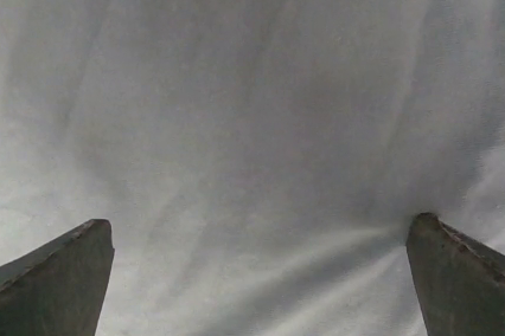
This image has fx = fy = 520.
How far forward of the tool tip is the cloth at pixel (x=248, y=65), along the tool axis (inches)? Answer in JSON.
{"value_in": 1.0}

